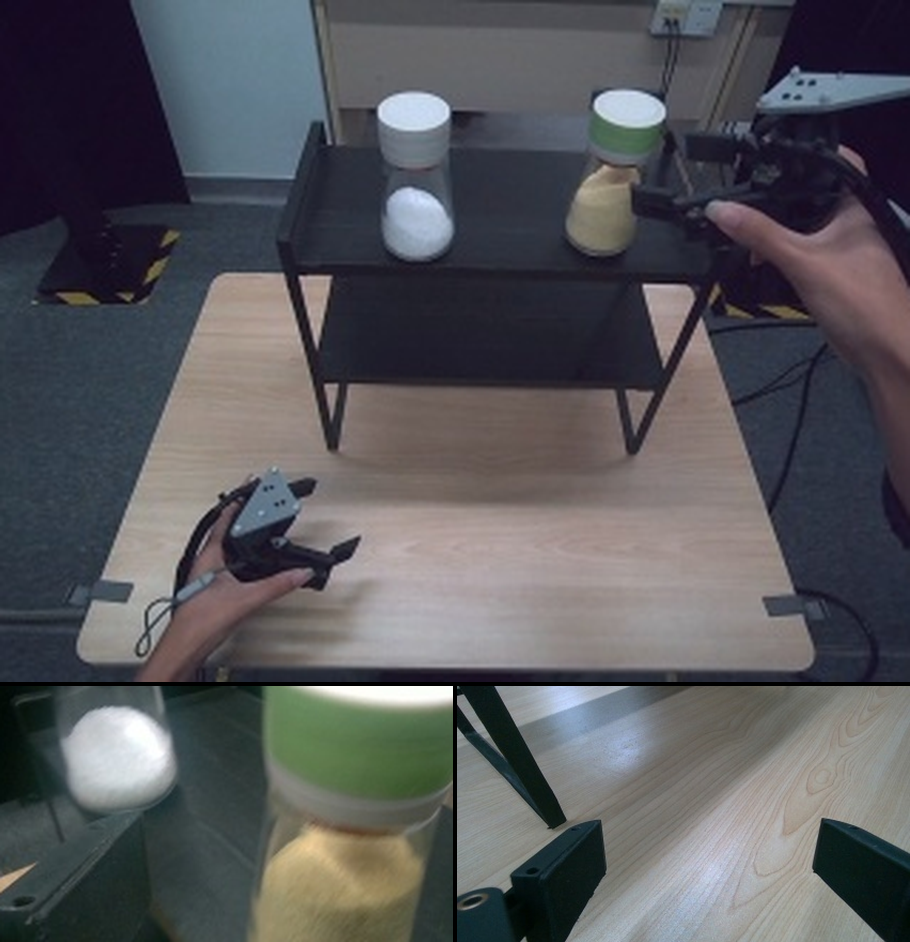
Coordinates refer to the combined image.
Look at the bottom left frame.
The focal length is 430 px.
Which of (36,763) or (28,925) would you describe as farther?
(36,763)

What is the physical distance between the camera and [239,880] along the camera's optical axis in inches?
8.58

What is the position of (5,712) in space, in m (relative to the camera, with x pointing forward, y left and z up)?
(1.307, 0.615, 0.288)

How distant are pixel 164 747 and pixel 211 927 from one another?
103mm

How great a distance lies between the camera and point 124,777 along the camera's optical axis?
23.6cm

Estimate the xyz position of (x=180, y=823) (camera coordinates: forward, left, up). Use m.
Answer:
(0.252, 0.025, -0.005)

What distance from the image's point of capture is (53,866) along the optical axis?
0.076 meters

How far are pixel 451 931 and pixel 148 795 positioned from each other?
0.565 feet

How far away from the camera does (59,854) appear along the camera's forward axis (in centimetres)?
8.0

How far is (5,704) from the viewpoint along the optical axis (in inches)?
50.84

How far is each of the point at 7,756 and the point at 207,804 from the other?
1.294 metres

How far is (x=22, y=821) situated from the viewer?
5.732 feet

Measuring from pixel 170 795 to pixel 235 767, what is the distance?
0.052 meters

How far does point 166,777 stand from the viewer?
25.0 centimetres

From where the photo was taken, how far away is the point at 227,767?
29.8 centimetres
